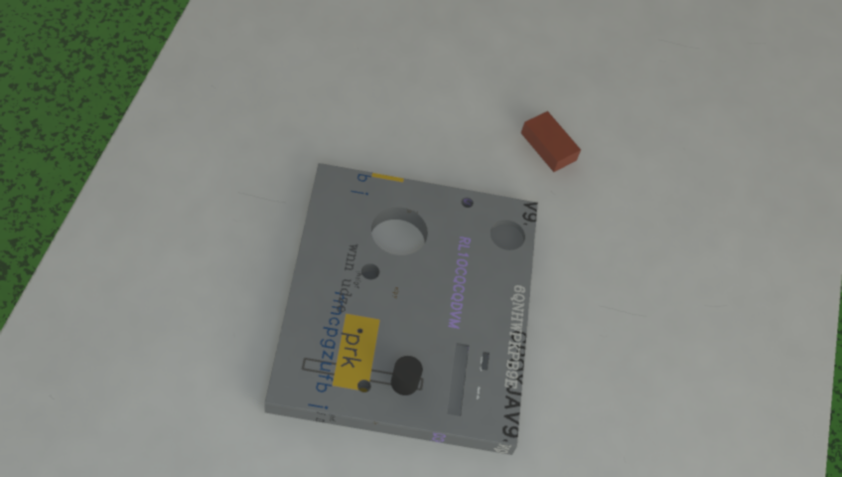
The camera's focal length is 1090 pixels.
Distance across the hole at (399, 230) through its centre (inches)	1.7
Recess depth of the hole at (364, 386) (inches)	0.6
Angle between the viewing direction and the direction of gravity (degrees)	33
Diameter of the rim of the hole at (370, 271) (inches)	0.5
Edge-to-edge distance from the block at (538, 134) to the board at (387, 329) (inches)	1.9
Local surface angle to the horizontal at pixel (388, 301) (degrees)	0
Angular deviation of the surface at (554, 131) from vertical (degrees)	90
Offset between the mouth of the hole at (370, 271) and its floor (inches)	0.5
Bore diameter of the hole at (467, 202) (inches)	0.4
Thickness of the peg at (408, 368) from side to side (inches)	0.8
